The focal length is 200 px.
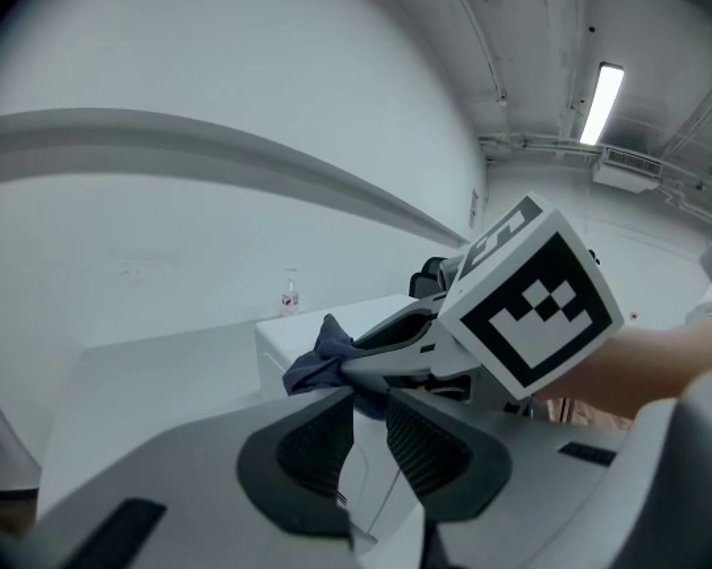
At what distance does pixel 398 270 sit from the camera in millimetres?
1667

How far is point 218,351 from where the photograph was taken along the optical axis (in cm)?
59.4

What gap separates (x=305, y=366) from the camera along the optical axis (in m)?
0.167

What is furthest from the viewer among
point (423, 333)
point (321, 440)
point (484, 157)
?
point (484, 157)

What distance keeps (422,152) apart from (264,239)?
1.296 m

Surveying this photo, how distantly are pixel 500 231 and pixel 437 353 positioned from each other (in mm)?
77

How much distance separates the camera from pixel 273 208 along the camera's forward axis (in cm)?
83.3

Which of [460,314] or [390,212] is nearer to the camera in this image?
[460,314]

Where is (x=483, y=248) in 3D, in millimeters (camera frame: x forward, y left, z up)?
(93, -67, 20)

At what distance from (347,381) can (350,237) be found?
1.097 m

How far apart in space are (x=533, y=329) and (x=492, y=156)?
158.00 inches

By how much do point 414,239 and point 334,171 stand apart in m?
1.081

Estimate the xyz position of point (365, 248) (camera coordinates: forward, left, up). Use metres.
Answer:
(1.316, -0.064, 0.243)

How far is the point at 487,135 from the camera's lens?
7.007ft

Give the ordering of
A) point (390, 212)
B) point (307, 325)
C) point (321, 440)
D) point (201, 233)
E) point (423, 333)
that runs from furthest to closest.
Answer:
point (390, 212) > point (201, 233) > point (307, 325) > point (423, 333) > point (321, 440)

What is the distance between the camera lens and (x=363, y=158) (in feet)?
3.058

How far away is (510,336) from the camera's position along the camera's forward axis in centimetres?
6.5

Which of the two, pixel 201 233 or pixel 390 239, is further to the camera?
pixel 390 239

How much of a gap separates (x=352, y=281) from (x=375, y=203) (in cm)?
54.7

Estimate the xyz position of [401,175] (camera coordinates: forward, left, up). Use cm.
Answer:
(118.7, -28.5, 71.0)

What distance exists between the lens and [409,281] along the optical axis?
1.836 m

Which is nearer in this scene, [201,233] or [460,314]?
[460,314]

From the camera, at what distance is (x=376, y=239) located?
137.8 cm
